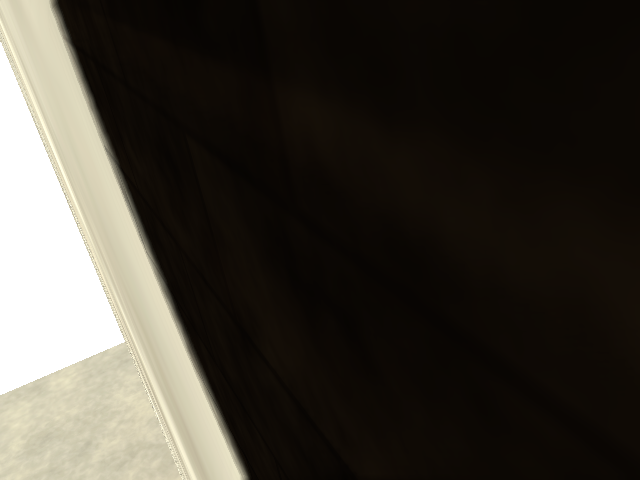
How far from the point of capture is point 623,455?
0.492ft

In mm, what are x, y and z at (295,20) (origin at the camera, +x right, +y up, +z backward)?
(-9, 85, -222)

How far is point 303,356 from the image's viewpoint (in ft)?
1.284

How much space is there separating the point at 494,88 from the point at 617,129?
0.113ft

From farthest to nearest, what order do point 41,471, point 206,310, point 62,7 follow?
point 41,471 → point 62,7 → point 206,310

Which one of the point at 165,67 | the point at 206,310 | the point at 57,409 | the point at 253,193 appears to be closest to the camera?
the point at 253,193

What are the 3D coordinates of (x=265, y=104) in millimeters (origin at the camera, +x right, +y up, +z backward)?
(-27, 67, -283)

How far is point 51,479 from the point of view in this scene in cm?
297.1

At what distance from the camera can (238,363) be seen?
0.643m

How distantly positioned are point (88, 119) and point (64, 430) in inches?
145.94

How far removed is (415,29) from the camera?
0.161m

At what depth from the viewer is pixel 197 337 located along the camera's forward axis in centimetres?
90.2

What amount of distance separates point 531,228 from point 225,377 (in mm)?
687

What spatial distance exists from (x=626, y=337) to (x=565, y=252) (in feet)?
0.078

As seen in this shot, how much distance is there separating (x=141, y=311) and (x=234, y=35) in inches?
10.67

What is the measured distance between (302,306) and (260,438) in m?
0.412

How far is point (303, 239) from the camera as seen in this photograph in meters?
0.306

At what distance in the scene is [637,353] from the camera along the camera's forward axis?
0.133 meters

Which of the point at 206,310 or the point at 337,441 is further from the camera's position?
the point at 206,310

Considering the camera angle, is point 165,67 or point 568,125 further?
point 165,67

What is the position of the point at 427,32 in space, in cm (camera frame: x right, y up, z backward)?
(2.9, 5.7, -15.7)

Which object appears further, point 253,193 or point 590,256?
point 253,193

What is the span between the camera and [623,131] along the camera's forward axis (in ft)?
0.379
